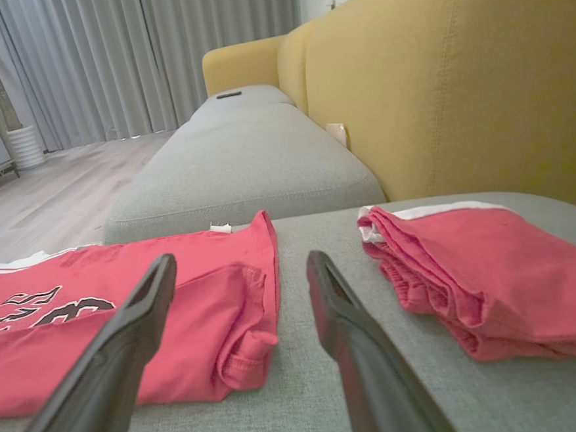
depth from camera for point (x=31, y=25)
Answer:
Roughly 299.7cm.
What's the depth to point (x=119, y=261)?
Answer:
Roughly 34.3cm.
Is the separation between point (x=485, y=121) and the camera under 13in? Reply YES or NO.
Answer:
NO.
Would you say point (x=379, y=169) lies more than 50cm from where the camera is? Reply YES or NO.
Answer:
YES.
